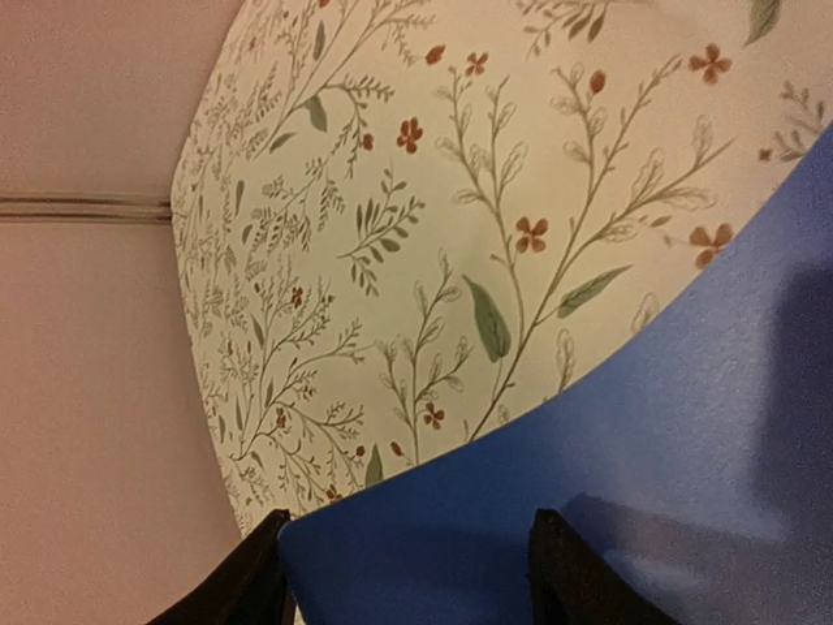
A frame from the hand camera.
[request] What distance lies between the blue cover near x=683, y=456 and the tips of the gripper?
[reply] 7.4 cm
